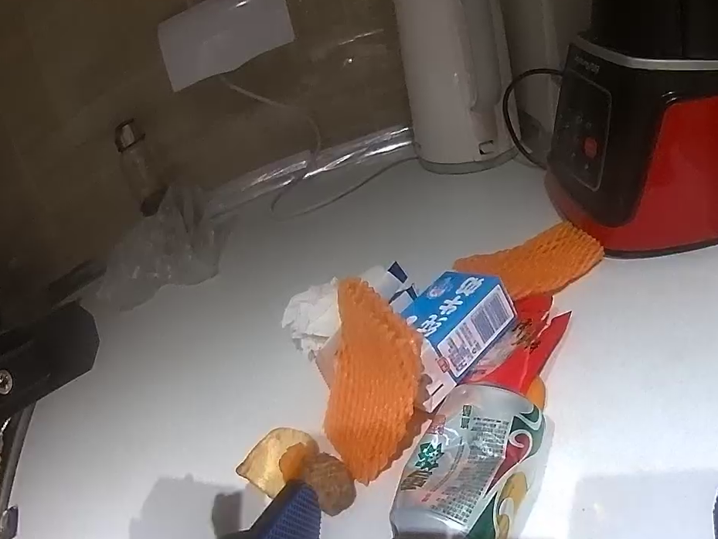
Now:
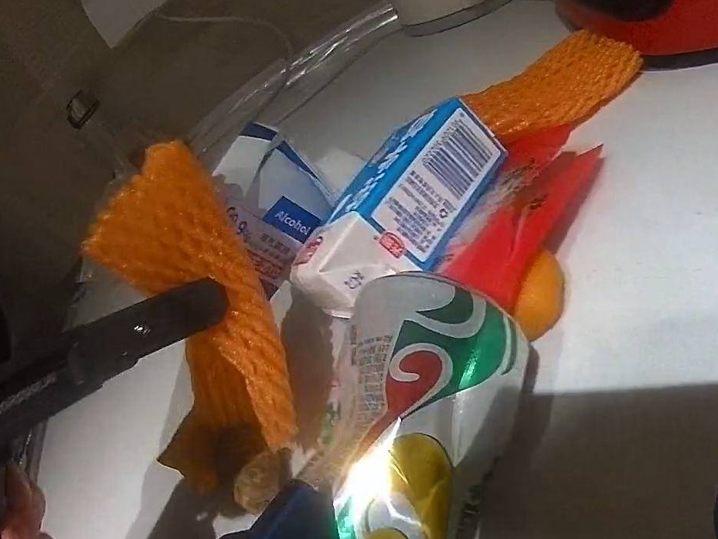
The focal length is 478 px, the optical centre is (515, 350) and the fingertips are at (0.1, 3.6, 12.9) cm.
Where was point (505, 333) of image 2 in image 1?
[545, 429]
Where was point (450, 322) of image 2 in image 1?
[532, 421]
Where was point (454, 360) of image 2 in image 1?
[533, 440]
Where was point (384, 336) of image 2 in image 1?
[502, 421]
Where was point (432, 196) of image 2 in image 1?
[471, 339]
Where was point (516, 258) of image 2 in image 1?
[524, 379]
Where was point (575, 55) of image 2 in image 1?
[559, 240]
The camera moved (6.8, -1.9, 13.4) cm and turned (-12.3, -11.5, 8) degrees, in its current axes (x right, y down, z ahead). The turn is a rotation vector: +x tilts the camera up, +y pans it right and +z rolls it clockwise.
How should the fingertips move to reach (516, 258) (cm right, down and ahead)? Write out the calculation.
In image 1: (524, 379)
Lens distortion: small
Corrected for the turn = (524, 379) rotated by (12.3, 11.5, -8) degrees = (619, 267)
Parallax in x = 619 - 516 = 103 px
Pixels from centre = 619 - 515 = 104 px
Depth = (focal length * move right - pixels from centre * move ahead) / parallax = (478 * 6.8 - 104 * 13.4) / 103 = (3250.4 - 1393.6) / 103 = 1856.8 / 103 = 18.0 cm
Right of the camera = (x - centre x) * depth / focal length = (516 - 515) * 18.0 / 478 = 0.0 cm
Down from the camera = (y - centre y) * depth / focal length = (258 - 350) * 18.0 / 478 = -3.5 cm
From the fingertips = (right, down, depth) - fingertips = (0.0, -3.5, 18.0) - (0.1, 3.6, 12.9) = (-0.1, -7.1, 5.1) cm
Between the fingers? no
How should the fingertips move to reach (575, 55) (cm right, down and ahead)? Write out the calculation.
In image 1: (559, 240)
Lens distortion: too large to triangulate
Estimated depth ≈ 25.7 cm
Right of the camera ≈ 3.7 cm
Down from the camera ≈ -18.5 cm
From the fingertips = (right, down, depth) - fingertips = (3.7, -18.5, 25.7) - (0.1, 3.6, 12.9) = (3.6, -22.1, 12.8) cm
Between the fingers? no
